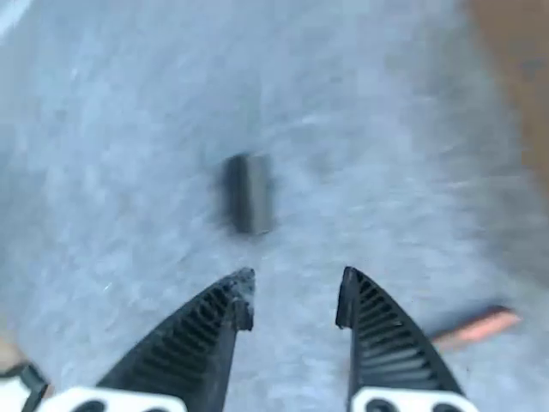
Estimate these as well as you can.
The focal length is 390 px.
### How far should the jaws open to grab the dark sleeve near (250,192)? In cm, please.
2.2 cm, roughly.

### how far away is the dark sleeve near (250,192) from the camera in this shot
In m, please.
0.160 m, roughly.

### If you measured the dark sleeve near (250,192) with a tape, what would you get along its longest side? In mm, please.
Best guess, 35 mm.

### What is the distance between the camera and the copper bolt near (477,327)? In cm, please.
It's 17.0 cm away.

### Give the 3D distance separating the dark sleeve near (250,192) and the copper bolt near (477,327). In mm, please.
Close to 115 mm.

